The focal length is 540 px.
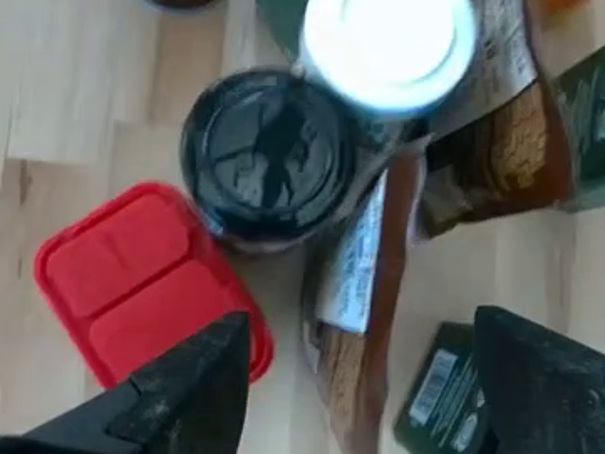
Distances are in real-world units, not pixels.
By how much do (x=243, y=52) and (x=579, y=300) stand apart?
0.629 feet

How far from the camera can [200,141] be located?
14.1 cm

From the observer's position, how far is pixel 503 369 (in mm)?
91

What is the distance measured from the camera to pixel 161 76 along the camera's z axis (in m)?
0.240

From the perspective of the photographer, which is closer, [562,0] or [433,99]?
[433,99]

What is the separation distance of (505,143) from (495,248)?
0.105 m

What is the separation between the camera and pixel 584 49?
26.2 centimetres

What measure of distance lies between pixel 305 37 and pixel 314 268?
10.1 cm

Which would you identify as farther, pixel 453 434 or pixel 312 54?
pixel 453 434

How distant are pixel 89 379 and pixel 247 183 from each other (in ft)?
0.443

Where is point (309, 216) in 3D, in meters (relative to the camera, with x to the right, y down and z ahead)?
(0.002, -0.003, 0.142)

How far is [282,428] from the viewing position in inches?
9.10

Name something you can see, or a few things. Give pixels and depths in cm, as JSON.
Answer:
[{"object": "red box", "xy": [139, 280], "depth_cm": 15.1}, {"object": "white-lidded jar", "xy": [387, 24], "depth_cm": 14.0}, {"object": "black-lidded jar", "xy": [267, 158], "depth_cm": 14.1}, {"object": "brown packet", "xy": [366, 294], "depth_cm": 14.0}]

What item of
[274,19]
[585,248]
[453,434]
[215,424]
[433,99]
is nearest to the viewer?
[215,424]

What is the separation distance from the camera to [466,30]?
141 millimetres

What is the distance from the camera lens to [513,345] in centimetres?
8.7

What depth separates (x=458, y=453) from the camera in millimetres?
174

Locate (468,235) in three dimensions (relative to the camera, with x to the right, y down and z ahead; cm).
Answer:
(7.6, 0.4, 24.8)
